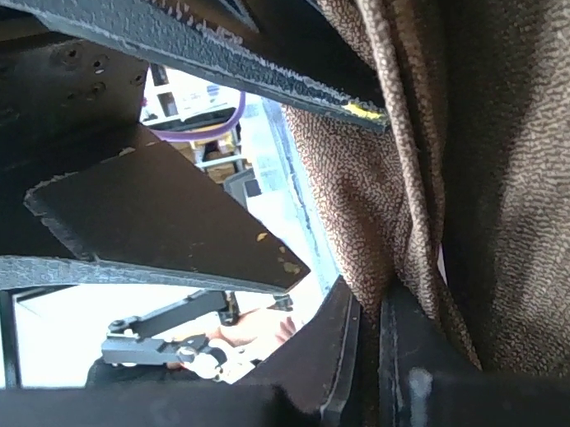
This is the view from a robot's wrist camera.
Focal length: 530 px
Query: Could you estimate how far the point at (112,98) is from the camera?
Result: about 7.0 inches
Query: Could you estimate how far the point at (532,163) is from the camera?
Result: about 3.4 inches
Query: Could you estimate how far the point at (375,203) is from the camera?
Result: about 4.7 inches
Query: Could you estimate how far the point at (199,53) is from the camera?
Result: about 3.9 inches
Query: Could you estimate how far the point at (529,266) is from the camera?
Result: about 3.8 inches
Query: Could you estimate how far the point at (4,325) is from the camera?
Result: about 140.8 inches
